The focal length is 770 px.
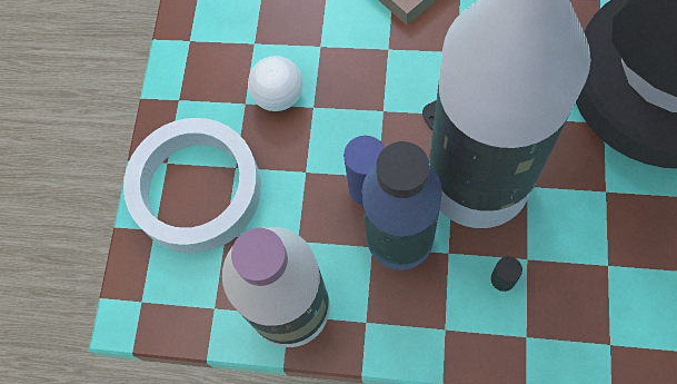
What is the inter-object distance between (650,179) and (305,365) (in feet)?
0.94

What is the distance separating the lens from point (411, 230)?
47.7cm

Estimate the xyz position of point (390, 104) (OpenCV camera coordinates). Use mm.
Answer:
(41, -69, 611)

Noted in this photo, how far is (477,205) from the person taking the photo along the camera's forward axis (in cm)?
52.6

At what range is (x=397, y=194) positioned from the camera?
1.451 feet

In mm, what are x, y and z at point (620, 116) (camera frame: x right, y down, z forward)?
(200, -54, 558)

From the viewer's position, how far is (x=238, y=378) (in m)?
1.32

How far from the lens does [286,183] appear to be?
0.59m

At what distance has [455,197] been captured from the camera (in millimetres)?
531

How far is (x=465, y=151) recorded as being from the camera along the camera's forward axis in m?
0.46

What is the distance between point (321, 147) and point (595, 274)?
0.721ft

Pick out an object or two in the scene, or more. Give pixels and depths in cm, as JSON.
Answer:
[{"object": "bottle", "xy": [277, 285], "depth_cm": 44.0}, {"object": "cap", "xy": [506, 274], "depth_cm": 52.9}]

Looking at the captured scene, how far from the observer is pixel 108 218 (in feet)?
4.69

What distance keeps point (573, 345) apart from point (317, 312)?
18.0 centimetres

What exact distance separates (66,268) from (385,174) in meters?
1.11
